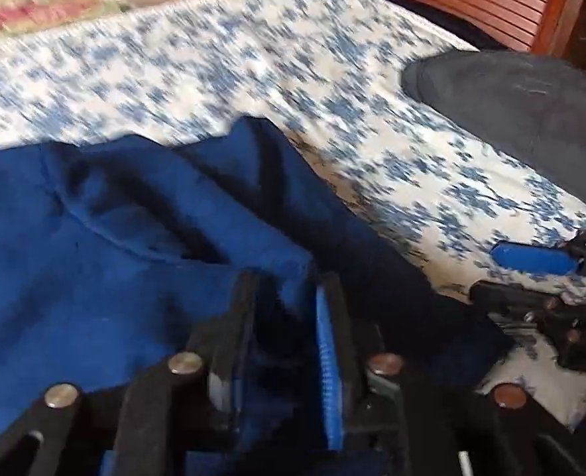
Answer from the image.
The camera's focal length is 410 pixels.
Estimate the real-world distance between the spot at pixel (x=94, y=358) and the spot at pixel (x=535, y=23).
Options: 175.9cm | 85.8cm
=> 85.8cm
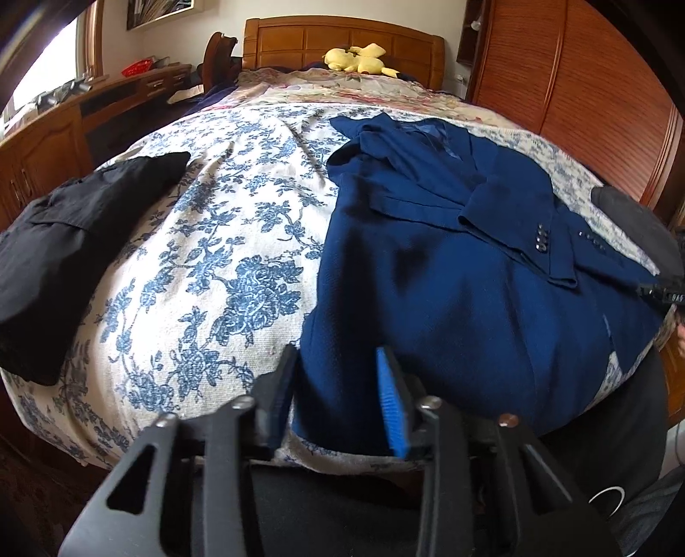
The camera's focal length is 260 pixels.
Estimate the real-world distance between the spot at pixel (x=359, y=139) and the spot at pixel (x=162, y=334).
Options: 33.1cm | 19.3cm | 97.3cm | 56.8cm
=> 33.1cm
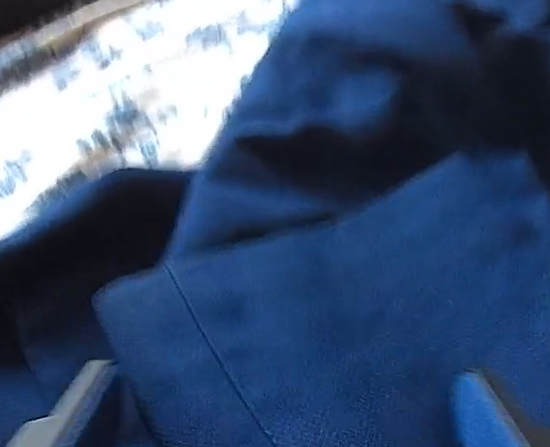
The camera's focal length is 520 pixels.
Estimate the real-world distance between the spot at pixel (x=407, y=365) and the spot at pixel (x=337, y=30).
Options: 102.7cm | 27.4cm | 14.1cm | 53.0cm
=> 14.1cm
